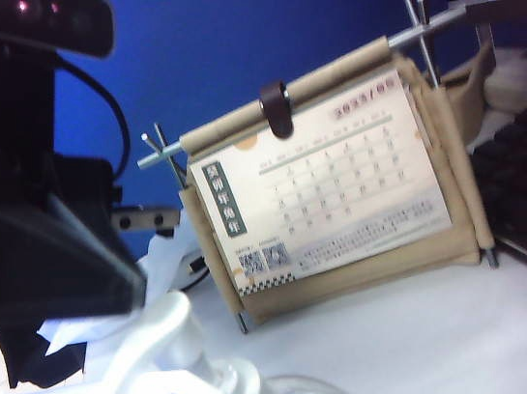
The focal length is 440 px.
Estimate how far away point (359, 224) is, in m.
0.309
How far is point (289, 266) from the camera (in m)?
0.333
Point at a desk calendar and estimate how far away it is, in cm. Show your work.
Position in the image: (335, 195)
Edges: (213, 226), (425, 146)
Span in the image = √((425 − 213)² + (226 − 146)²) = 227 px
Physical span ≈ 16.0 cm
Distance = focal length × physical span / span in the image = 440 × 16.0 / 227 = 31.0 cm
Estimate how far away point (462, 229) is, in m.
0.292
